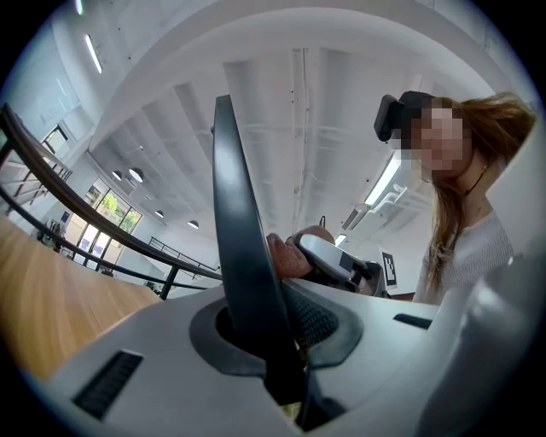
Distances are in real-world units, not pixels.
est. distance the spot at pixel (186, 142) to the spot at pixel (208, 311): 4.66 m
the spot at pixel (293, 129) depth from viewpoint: 2.16 m
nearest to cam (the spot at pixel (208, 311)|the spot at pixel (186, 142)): the spot at pixel (208, 311)
